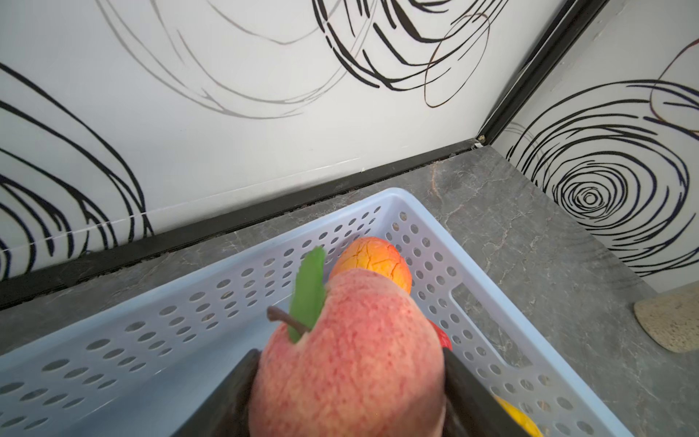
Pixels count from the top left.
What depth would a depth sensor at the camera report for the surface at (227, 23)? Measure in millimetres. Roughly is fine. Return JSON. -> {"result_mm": 175}
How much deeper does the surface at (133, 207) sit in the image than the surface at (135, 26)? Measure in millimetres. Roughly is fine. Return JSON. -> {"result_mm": 71}
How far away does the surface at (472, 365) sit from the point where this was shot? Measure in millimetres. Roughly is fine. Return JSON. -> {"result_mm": 213}
